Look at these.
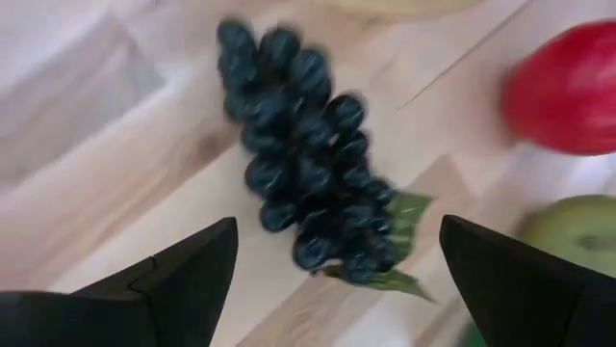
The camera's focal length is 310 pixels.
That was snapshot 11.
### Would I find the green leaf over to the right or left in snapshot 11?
right

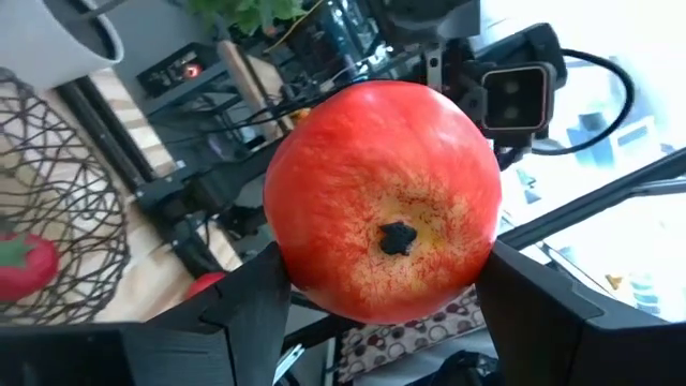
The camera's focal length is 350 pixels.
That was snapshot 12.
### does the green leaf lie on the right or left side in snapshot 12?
left

